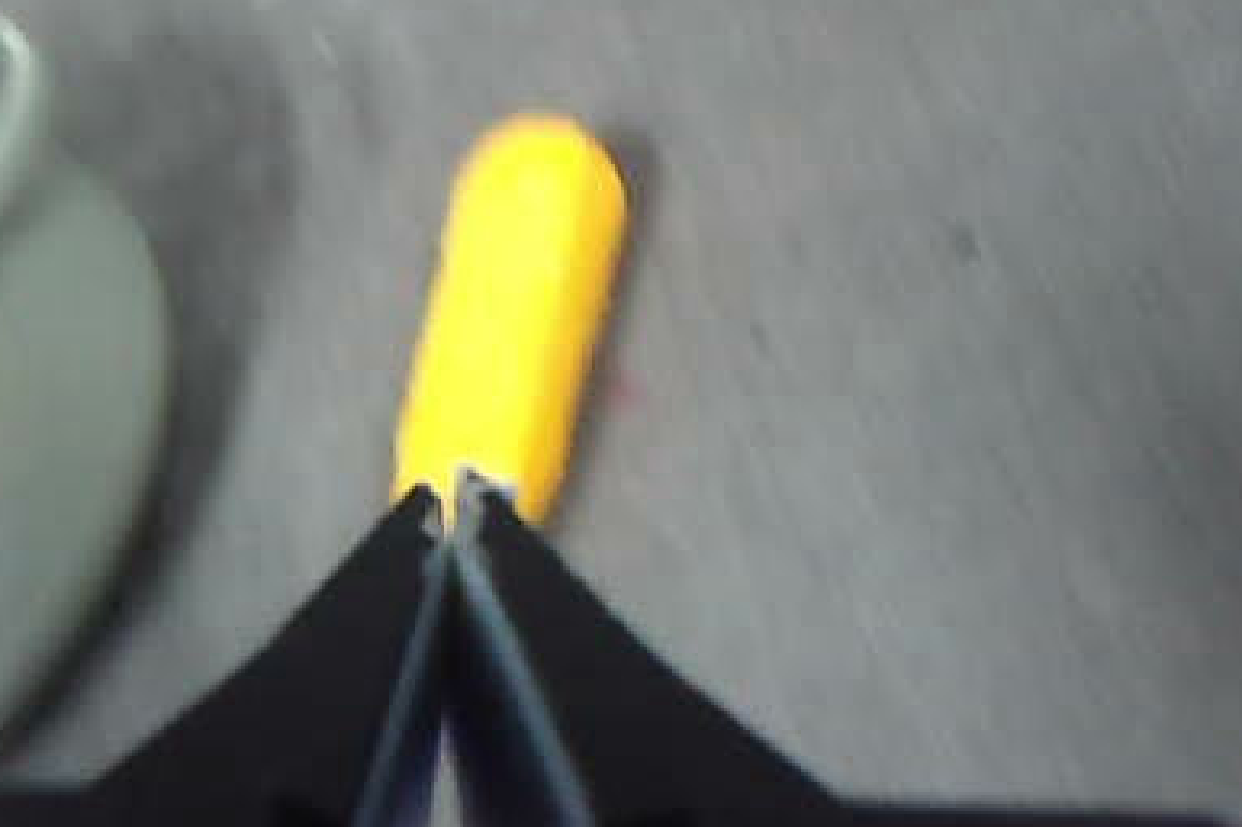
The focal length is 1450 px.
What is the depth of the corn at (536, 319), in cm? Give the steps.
Actual size ≈ 4.5 cm
Edges: (429, 295), (602, 335)
Size in the image = sqrt((602 - 429)^2 + (335 - 295)^2) = 178 px
Depth = focal length * actual size / size in the image = 1450 * 4.5 / 178 = 36.7 cm
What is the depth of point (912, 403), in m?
0.324
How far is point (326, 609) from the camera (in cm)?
10.1
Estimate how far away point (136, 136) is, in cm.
53.3
